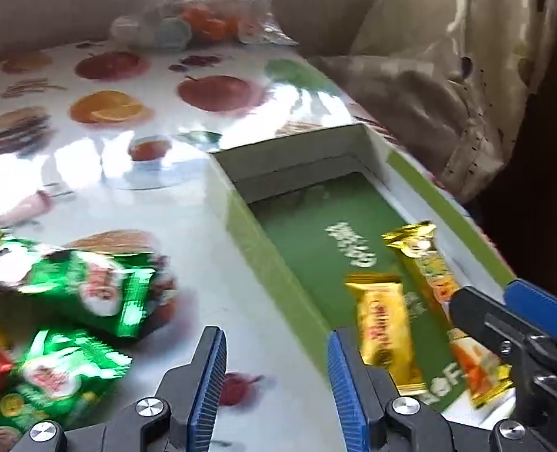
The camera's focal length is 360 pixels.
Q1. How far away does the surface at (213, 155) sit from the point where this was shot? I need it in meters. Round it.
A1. 0.23 m from the camera.

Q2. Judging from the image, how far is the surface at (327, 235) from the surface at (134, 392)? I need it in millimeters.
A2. ~161 mm

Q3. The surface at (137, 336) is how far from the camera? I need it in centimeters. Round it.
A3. The camera is 18 cm from the surface at (137, 336).

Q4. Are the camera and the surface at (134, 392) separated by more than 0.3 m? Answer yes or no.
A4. no

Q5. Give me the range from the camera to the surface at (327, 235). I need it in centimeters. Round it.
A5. I'd estimate 25 cm.

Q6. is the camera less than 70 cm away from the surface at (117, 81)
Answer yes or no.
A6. yes

